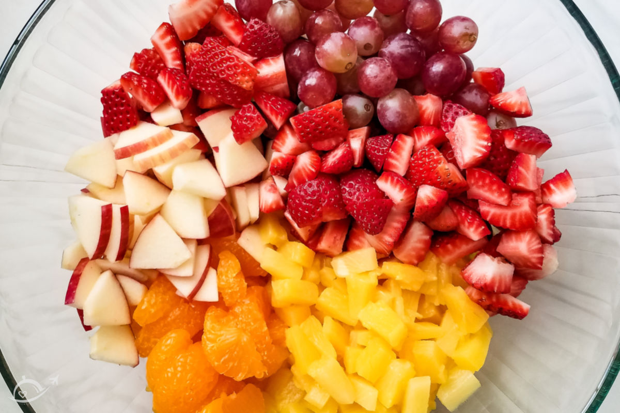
The camera depth at the single grape at pixel [403, 54] is 217 mm.
The chopped strawberry at pixel [321, 123] and the single grape at pixel [403, 54] sit about 49 mm from each other.
distance from the diced pineapple at pixel [332, 379] to the apple piece at pixel [166, 151] is roughly 127 mm
The distance separating the spot at [177, 170] and the spot at [586, 253] is roughly 204 mm.
The estimated depth of the diced pineapple at pixel [332, 379] from the camera is 212 mm.
The depth of the chopped strawberry at pixel [321, 123] is 215 mm.
Taking depth into account, the spot at [535, 21] and the spot at [114, 300] are 253 mm apart.
The image puts the apple piece at pixel [166, 151] at a depth of 219 mm.
